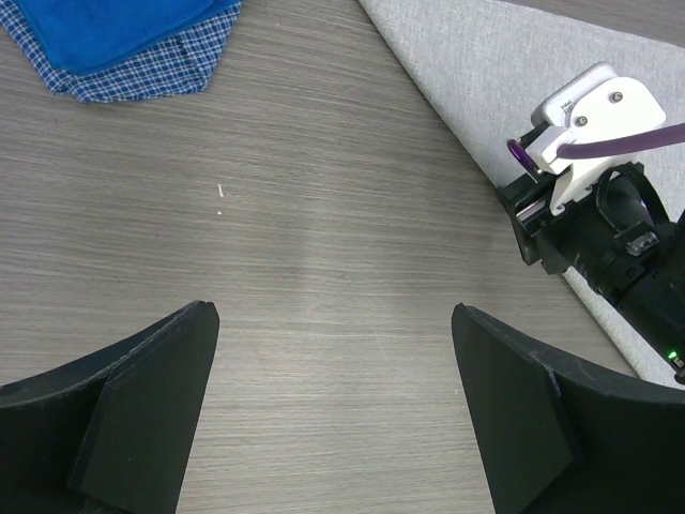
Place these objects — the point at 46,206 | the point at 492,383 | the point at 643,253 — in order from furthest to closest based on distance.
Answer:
the point at 46,206
the point at 643,253
the point at 492,383

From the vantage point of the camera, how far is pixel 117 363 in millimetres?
88

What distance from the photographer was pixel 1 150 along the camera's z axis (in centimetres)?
29.3

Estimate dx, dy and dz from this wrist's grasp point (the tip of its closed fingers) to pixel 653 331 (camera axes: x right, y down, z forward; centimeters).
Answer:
(17.6, 2.2, 8.3)

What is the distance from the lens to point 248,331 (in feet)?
1.117

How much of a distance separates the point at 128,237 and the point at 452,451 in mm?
337

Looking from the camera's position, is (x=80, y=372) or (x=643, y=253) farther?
(x=643, y=253)

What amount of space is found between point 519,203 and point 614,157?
59 mm

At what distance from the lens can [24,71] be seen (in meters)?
0.297

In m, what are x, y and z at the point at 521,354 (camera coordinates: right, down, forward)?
(0.040, 0.021, 0.094)

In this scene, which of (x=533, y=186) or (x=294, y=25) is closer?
(x=533, y=186)

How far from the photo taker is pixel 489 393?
0.112 metres

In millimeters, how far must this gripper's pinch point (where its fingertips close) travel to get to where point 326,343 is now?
215

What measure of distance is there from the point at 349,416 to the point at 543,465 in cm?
29.7

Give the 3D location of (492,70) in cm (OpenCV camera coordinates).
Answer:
(14.2, -18.0, 39.6)

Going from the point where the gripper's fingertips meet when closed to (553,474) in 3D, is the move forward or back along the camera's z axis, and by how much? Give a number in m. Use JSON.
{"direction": "back", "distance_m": 0.070}

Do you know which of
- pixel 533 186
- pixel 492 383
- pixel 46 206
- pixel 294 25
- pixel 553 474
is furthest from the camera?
pixel 294 25

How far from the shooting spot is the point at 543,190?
0.270 meters

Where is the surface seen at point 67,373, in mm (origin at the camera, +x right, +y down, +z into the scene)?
(-55, 23, 82)

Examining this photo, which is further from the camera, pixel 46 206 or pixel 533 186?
pixel 46 206

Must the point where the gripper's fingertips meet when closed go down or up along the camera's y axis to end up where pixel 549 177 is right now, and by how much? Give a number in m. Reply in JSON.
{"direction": "up", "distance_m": 0.070}

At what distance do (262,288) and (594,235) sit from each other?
0.241 m

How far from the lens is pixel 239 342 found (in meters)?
0.339

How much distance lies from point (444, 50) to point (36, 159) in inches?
13.60

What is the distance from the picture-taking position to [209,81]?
0.330m

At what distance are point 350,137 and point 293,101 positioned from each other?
56 mm

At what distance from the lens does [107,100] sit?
303mm
